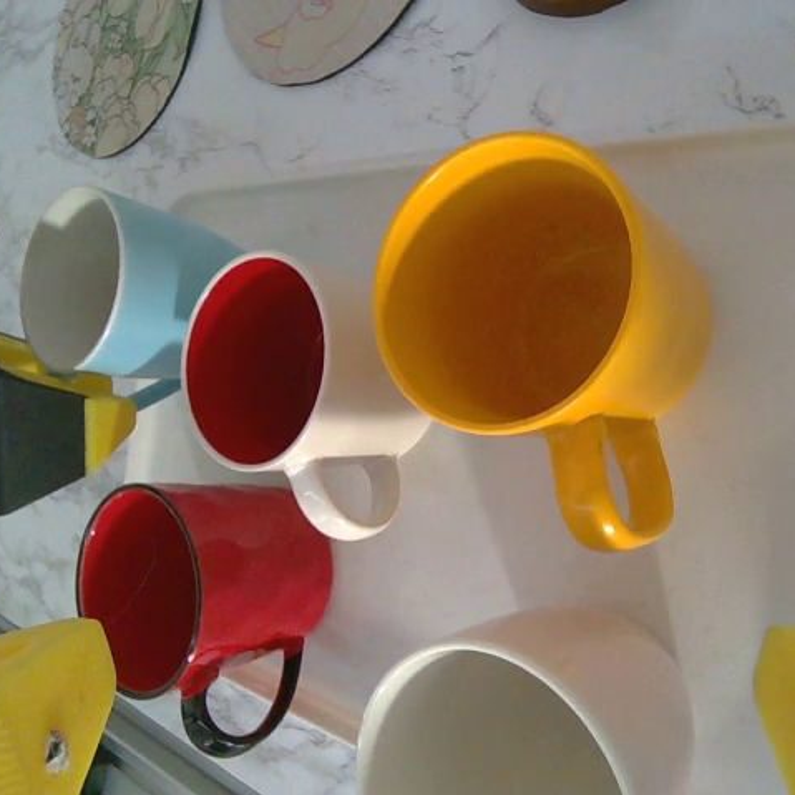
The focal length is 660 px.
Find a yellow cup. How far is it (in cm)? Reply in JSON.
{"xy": [541, 306], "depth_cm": 26.2}
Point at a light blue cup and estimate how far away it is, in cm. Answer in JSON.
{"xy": [82, 282], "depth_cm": 31.5}
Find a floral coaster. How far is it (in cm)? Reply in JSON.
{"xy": [121, 50], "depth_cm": 46.3}
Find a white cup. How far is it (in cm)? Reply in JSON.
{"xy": [460, 709], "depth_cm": 20.2}
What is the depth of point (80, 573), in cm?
29.5
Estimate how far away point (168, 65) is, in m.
0.430
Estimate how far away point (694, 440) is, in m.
0.235
